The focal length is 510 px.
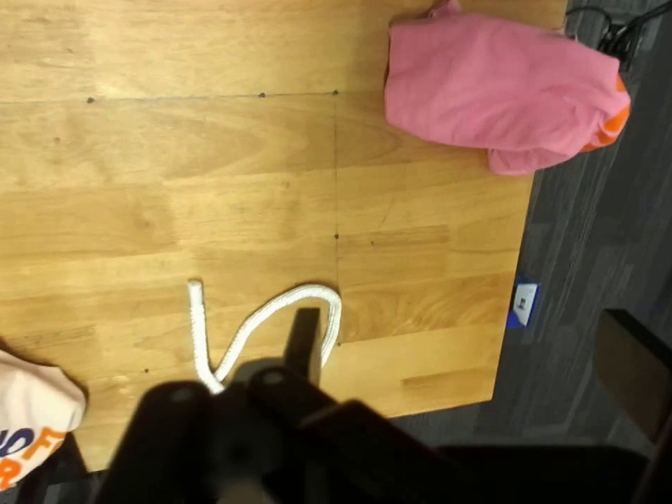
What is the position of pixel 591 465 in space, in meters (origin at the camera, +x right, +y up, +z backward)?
(0.045, -0.038, -0.088)

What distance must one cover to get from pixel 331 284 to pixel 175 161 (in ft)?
0.703

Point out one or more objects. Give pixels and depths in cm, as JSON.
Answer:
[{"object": "pink shirt", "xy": [494, 90], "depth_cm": 42.7}]

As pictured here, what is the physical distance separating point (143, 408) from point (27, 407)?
538 mm

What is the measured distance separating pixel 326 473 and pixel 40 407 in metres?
0.564

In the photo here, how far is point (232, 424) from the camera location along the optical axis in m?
0.112

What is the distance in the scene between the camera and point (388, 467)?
0.265ft

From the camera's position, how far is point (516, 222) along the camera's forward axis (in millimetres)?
598

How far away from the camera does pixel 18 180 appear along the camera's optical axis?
0.471m

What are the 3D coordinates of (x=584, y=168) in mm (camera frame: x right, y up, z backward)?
(812, 273, -1636)

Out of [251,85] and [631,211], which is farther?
[631,211]

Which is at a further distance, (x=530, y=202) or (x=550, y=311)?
(x=550, y=311)

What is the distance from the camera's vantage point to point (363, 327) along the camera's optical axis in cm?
63.0

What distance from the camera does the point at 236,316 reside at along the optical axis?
0.586 meters

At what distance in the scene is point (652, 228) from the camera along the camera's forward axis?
1.809 m

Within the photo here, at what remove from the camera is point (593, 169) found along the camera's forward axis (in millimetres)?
1643

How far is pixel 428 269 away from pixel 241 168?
0.248 m

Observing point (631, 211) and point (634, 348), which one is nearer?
point (634, 348)
